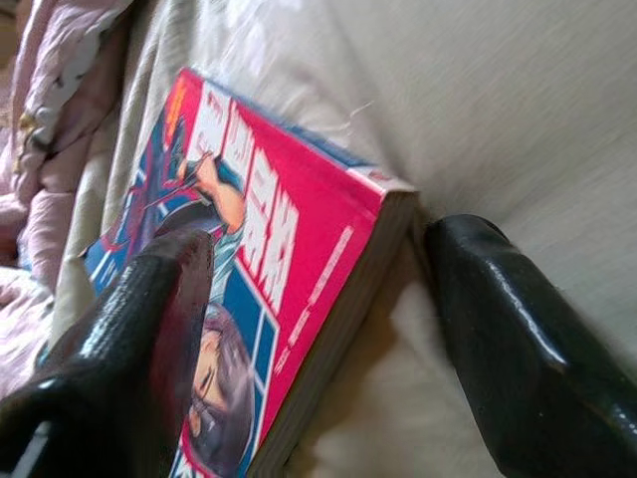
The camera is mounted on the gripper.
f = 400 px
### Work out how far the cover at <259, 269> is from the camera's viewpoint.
12.5 cm

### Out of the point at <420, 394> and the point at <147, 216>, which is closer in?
the point at <420, 394>

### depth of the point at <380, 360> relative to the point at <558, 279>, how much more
2.3 cm

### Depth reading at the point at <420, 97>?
10.0 cm

